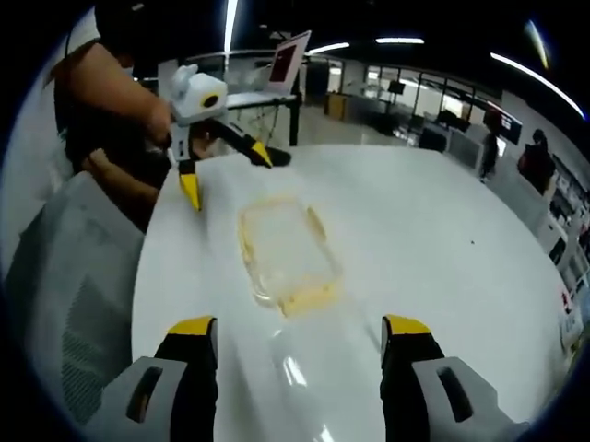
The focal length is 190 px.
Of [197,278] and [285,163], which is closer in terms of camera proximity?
[197,278]

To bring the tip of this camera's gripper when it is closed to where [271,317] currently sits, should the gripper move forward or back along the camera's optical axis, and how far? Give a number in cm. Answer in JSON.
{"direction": "forward", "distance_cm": 6.1}

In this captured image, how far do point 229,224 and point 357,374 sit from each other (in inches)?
10.47

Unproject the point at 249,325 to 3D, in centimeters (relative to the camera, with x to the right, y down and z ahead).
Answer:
(-5.0, 10.3, 17.9)

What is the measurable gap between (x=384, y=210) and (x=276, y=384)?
328mm

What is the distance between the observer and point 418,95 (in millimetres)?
3189

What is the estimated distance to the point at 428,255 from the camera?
0.261 m

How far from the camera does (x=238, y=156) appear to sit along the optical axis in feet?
1.632

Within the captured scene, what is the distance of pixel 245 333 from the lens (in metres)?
0.172

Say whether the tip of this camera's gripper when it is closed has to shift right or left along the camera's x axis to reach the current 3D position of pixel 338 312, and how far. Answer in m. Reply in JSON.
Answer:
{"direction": "right", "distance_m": 0.033}

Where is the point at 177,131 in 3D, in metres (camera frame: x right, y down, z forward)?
(-0.171, -0.135, 0.214)

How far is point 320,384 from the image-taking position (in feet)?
0.446

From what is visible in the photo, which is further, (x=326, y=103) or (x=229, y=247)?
(x=326, y=103)

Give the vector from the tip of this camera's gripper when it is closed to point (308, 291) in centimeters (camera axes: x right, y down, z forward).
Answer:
(0.0, 1.9, 8.6)

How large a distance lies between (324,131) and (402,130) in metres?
2.006

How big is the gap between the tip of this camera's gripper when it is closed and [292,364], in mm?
81

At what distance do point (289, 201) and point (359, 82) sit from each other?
5.125 m

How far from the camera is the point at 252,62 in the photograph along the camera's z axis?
11.150ft

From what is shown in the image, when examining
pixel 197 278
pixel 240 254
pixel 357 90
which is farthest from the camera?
pixel 357 90

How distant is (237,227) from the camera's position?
11.23 inches

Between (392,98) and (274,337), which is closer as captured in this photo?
(274,337)

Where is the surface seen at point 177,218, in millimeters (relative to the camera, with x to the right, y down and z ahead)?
(-211, -13, 295)

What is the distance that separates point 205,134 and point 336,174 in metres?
0.293

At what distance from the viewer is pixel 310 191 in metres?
0.372

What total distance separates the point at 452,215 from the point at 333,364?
41.8cm

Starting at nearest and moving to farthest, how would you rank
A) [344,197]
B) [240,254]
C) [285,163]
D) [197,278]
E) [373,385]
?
[373,385]
[197,278]
[240,254]
[344,197]
[285,163]

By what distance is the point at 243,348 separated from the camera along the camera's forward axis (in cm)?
15.9
